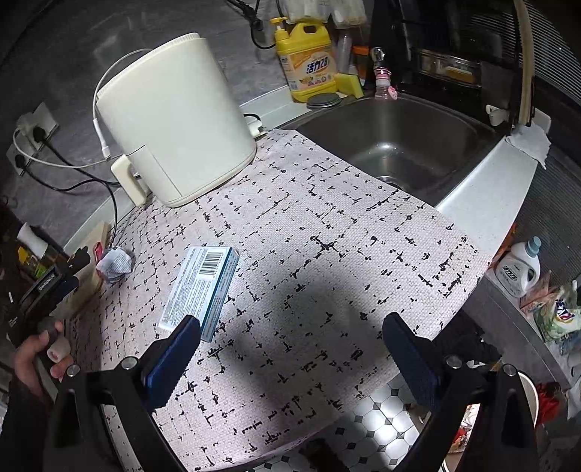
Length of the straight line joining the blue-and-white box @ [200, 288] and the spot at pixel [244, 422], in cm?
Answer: About 14.0 cm.
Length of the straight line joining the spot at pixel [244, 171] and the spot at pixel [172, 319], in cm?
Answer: About 25.7 cm.
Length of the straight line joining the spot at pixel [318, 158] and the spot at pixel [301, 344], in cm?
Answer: About 26.3 cm.
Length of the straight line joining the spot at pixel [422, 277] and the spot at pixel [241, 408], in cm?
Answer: About 20.0 cm.
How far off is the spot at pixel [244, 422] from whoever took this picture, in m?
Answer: That's 0.147 m.
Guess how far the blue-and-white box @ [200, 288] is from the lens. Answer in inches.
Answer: The depth is 8.7 in.
